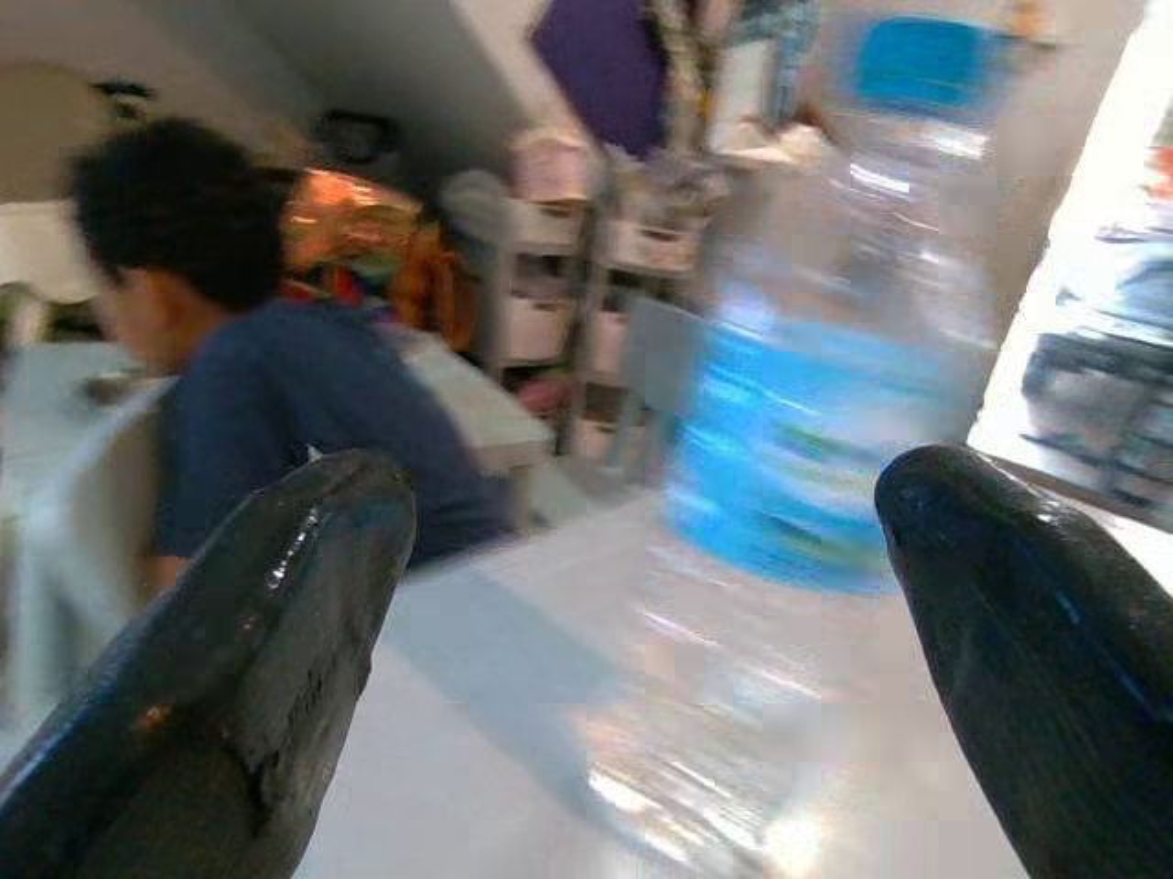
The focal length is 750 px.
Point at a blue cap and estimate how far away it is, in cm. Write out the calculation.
Pixel: (919, 65)
Edges: (857, 61), (994, 72)
Size in the image = √((994 − 857)² + (72 − 61)²) = 137 px
True size ≈ 2.6 cm
Depth = focal length × true size / size in the image = 750 × 2.6 / 137 = 14.2 cm
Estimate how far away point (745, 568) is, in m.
0.17
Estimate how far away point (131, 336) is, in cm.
74.8
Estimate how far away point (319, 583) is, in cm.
6.9
